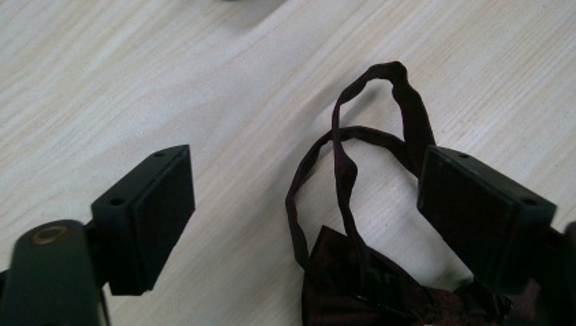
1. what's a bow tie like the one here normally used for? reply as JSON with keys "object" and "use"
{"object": "bow tie", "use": "worn around the neck as a formal or dressy accessory"}
2. Need depth of the pale wood counter @ (x=135, y=81) from the camera. (in cm)
Approx. 14.3 cm.
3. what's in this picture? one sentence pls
A dark red bow tie with a looped strap lies on a pale wood-grain surface, with black gripper fingers on either side of the view.
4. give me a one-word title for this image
Neckwear
5. Pick the nearer of the surface at (x=522, y=244) and the surface at (x=466, y=120).
The surface at (x=522, y=244).
6. Depth reading at the surface at (x=118, y=269)? (in cm)
Approx. 6.9 cm.
7. The surface at (x=317, y=186): more than 21 cm from the lens or not?
No.
